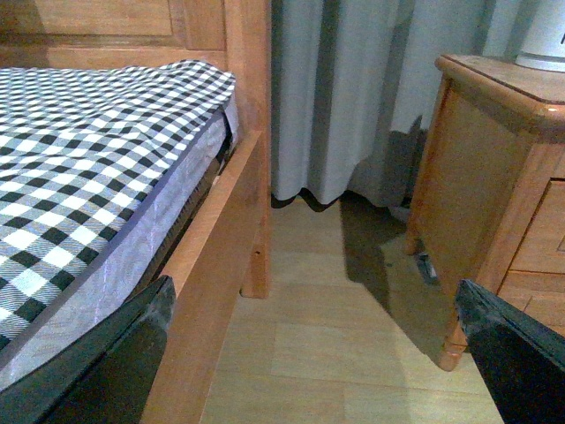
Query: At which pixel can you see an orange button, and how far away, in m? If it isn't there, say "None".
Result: None
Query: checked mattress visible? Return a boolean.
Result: True
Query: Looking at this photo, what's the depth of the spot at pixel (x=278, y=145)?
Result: 0.991 metres
